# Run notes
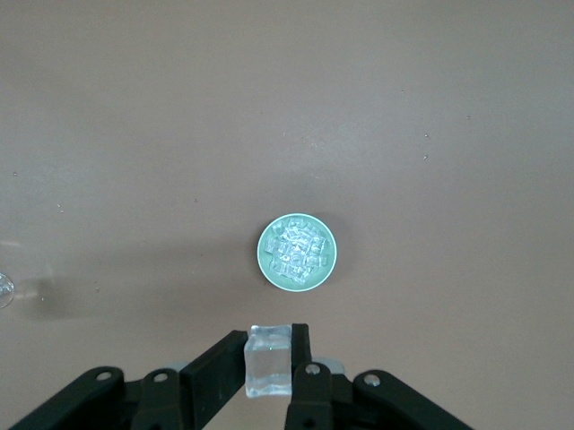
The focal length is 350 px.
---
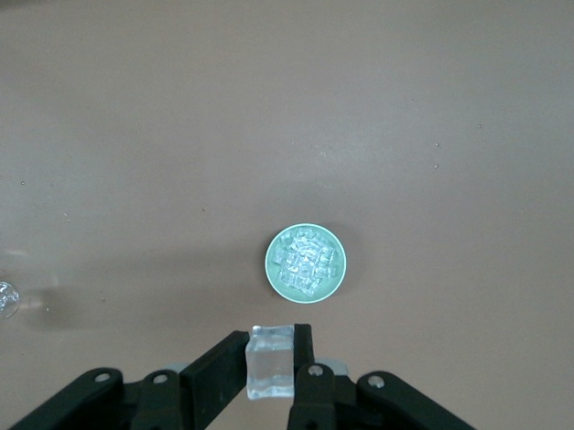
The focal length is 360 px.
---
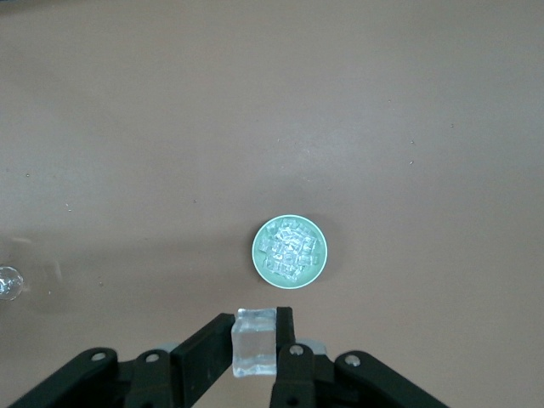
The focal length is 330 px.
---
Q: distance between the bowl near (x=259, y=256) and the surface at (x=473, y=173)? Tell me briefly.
Around 43.7 cm, point to point.
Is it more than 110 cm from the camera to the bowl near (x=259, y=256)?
No
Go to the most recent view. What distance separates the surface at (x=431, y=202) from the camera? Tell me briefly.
It's roughly 63.2 cm from the lens.
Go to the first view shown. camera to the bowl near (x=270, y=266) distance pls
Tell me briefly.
Roughly 59.7 cm.
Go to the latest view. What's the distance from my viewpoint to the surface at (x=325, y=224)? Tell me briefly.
63.7 cm, roughly.
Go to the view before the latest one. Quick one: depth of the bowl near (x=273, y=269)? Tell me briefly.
About 59.5 cm from the camera.
